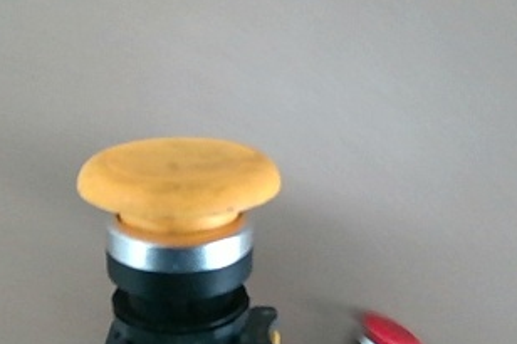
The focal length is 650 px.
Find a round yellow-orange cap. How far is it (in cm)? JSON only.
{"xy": [172, 187], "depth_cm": 12.0}
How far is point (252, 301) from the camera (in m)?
0.41
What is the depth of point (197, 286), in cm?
12.2
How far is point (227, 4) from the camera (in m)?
0.40
